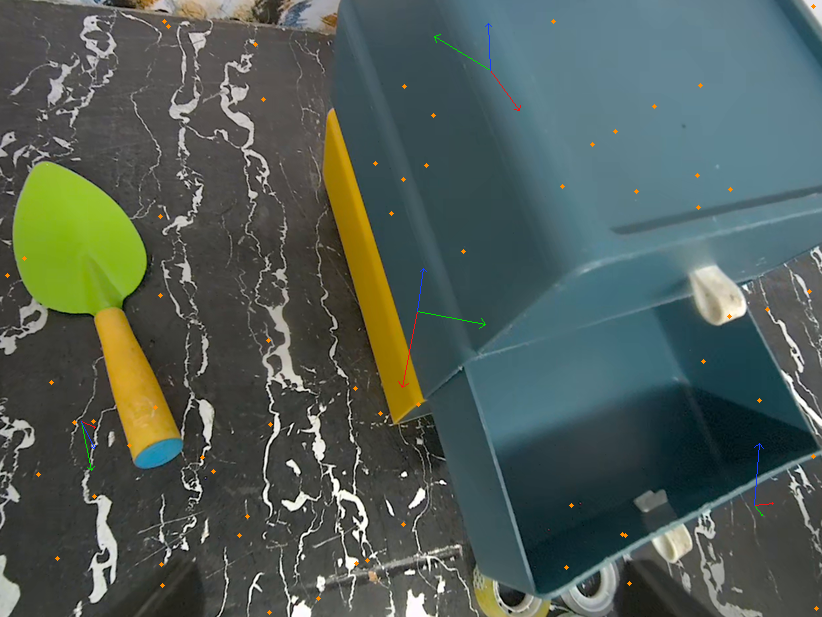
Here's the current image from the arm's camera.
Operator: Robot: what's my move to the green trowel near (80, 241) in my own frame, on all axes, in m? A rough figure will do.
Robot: Left by 0.22 meters, then up by 0.00 meters, then forward by 0.23 meters
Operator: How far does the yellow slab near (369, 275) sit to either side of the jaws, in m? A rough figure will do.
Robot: Left by 0.03 meters
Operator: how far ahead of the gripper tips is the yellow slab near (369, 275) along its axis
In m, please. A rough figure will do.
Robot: 0.21 meters
